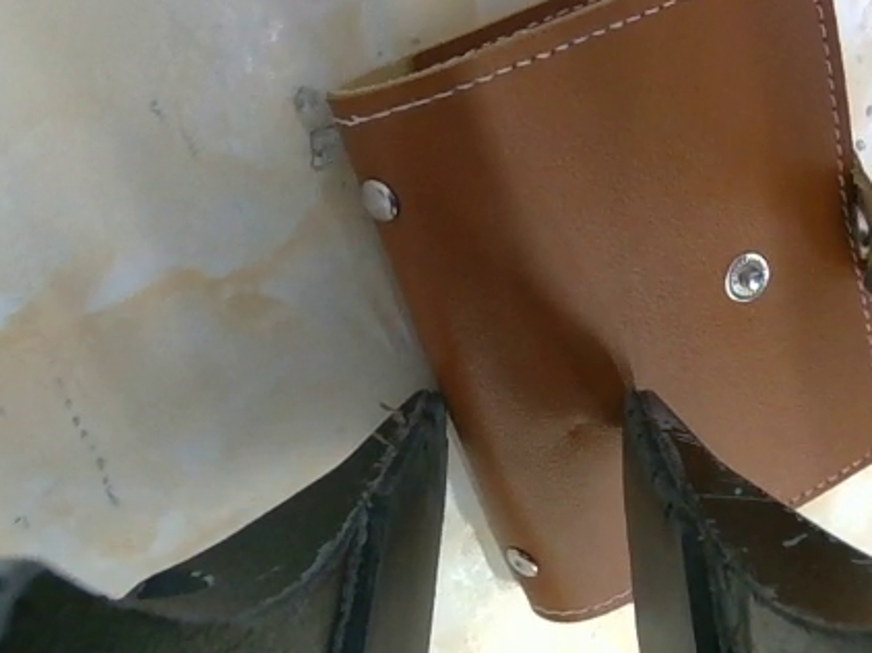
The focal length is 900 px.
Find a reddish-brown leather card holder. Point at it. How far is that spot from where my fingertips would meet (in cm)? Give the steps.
Where the fingertips would meet: at (531, 413), depth ≈ 14.9 cm
Reddish-brown leather card holder: at (604, 164), depth ≈ 13.4 cm
Ahead = object depth − fingertip depth = 13.4 − 14.9 = -1.5 cm
Right of the fingertips ≈ 1.1 cm
Down from the fingertips ≈ -3.9 cm
Distance = √(ahead² + right² + down²) = √((-1.5)² + 1.1² + (-3.9)²) = 4.3 cm
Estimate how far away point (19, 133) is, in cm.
11.0
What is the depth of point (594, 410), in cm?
15.0
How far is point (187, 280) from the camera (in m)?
0.13
